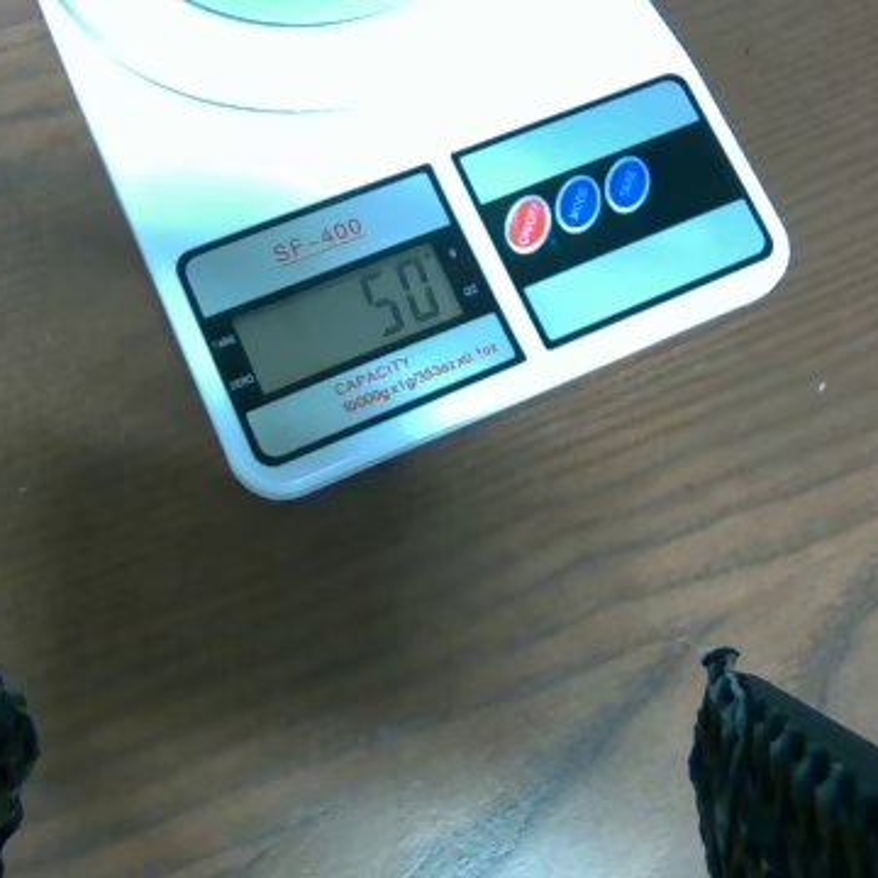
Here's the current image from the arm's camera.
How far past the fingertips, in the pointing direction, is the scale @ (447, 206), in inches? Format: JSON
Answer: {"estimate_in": 5.2}
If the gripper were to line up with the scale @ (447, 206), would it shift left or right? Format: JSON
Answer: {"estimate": "right"}
